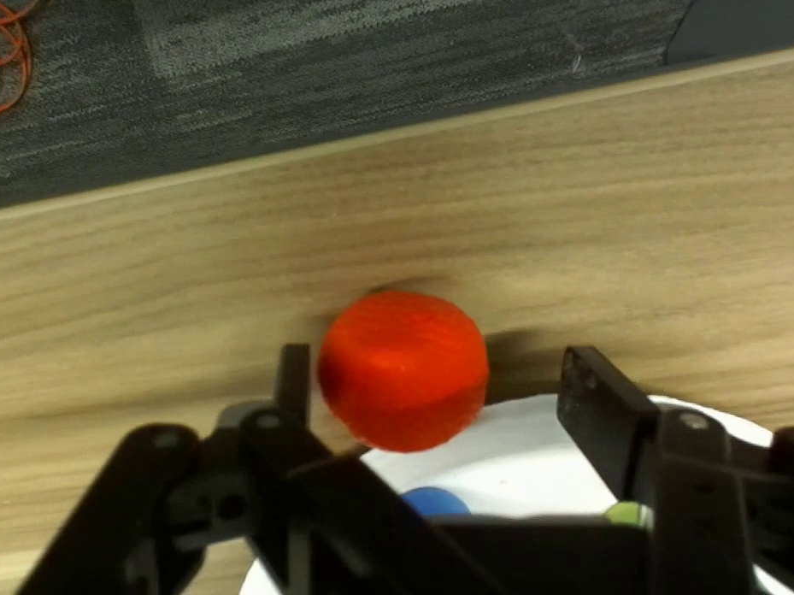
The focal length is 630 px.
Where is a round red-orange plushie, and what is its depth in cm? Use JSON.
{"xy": [402, 371], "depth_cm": 14.7}
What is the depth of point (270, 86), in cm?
126.4
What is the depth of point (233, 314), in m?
0.189
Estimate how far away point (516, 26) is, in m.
1.199
